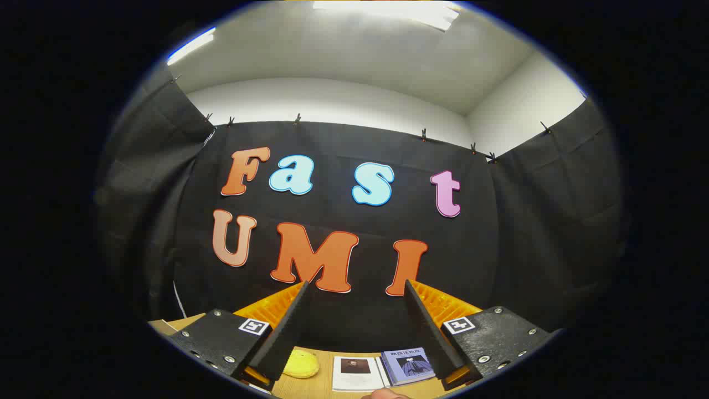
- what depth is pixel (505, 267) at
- Around 76.4 centimeters
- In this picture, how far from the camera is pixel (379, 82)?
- Around 173.0 centimeters
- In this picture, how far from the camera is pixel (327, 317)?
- Around 63.6 centimeters
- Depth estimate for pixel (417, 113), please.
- Around 174.9 centimeters
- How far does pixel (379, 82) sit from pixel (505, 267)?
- Around 246.8 centimeters
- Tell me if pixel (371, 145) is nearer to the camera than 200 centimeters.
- Yes
